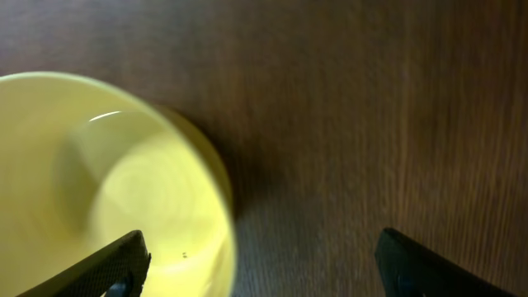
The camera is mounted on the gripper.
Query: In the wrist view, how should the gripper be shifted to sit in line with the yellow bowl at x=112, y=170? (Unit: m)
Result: 0.079 left; 0.001 up
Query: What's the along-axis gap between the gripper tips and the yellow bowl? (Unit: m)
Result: 0.050
